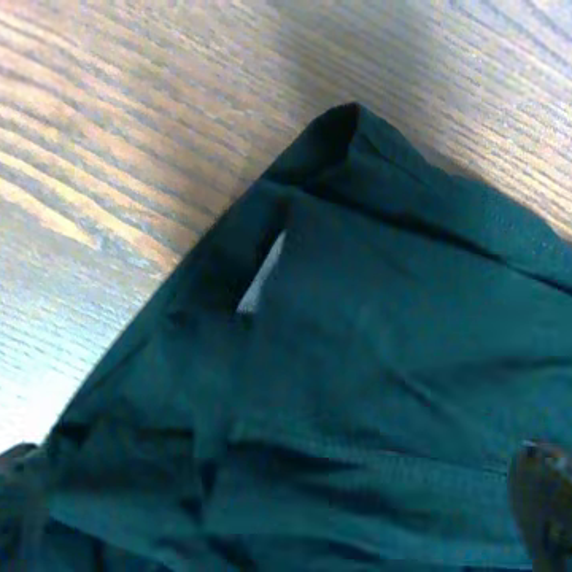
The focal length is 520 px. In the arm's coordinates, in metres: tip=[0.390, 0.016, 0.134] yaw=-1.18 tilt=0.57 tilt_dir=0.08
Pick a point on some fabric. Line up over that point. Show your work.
Fabric: at (437, 350)
Where the gripper would land: (218, 387)
Error right in the image ≈ 0.105 m
Error up in the image ≈ 0.017 m
Image right, in the arm's axes = (cos(yaw), sin(yaw)) = (cos(-1.18), sin(-1.18)) = (0.381, -0.925)
Image up, in the arm's axes = (-sin(yaw), cos(yaw)) = (0.925, 0.381)
Move = error right * image right + error up * image up = 0.105 * (0.381, -0.925) + 0.017 * (0.925, 0.381) = (0.056, -0.091) m
Goal = tip + move = (0.390, 0.016) + (0.056, -0.091) = (0.446, -0.075) m
Length of the move = sqrt(0.056^2 + (-0.091)^2) = 0.107 m
Lined up before moving (within 0.02 m)? 0.107 >= 0.02, so no
